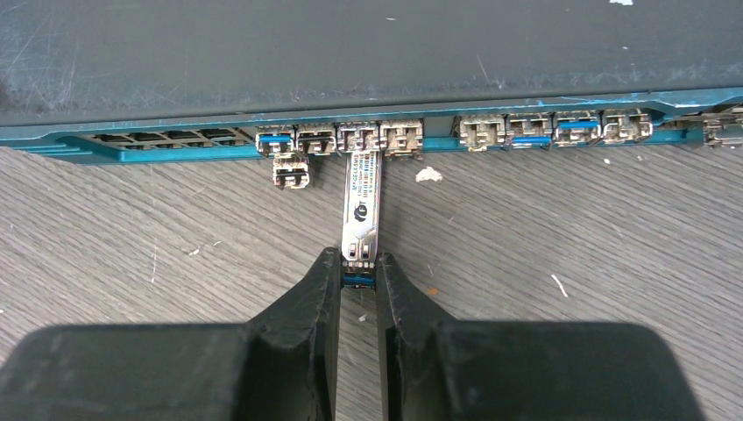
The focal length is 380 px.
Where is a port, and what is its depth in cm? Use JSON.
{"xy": [400, 132], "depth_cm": 12.4}
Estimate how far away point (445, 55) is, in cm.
11.2
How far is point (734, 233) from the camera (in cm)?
13.5
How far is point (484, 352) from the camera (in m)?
0.033
